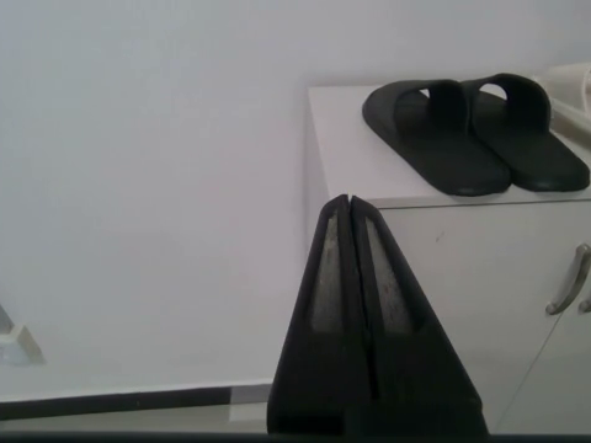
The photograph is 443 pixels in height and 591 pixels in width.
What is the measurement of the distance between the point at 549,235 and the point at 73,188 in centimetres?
65.2

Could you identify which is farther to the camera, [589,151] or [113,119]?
[113,119]

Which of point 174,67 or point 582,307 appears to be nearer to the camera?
point 582,307

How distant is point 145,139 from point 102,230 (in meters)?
0.189

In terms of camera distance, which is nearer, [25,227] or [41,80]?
[41,80]

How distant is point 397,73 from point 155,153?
0.378 meters

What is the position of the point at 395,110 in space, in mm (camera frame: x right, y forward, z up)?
(104, 411, 116)

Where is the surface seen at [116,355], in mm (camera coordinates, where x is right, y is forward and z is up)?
(-380, 857, -284)

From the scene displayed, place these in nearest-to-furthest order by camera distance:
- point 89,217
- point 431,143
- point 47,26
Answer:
1. point 431,143
2. point 47,26
3. point 89,217

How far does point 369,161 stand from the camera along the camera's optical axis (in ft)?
1.217

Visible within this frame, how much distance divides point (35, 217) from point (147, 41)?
13.68 inches

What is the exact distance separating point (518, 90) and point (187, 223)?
0.521 metres

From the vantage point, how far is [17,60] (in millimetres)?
536

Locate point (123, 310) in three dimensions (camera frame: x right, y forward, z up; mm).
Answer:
(-334, 788, -174)

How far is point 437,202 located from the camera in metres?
0.331

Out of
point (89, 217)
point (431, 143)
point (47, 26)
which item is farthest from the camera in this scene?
point (89, 217)

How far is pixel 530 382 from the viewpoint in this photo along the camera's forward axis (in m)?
0.524

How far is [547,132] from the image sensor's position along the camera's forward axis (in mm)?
394

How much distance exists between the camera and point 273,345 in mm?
877

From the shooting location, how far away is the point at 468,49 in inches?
22.24

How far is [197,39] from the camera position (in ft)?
1.757

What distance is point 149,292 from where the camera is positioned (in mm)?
765

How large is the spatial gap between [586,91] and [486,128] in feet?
0.418
